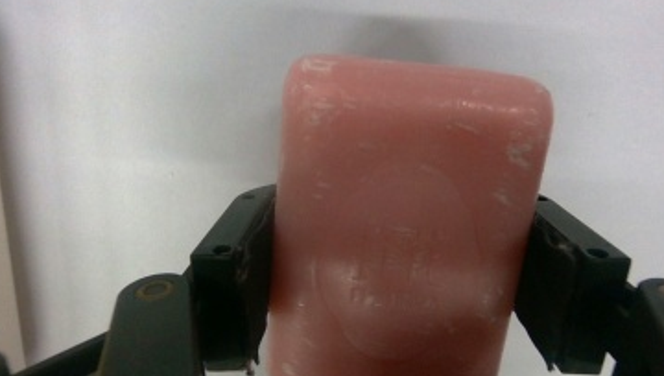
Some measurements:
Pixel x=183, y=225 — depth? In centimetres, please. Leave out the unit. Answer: 12.6
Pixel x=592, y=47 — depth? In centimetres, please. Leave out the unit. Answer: 11.7
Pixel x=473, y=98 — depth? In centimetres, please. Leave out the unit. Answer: 6.6
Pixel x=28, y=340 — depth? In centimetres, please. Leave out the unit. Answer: 13.3
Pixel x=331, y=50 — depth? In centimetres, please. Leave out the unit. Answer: 11.5
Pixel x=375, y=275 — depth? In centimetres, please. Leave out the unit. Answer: 7.1
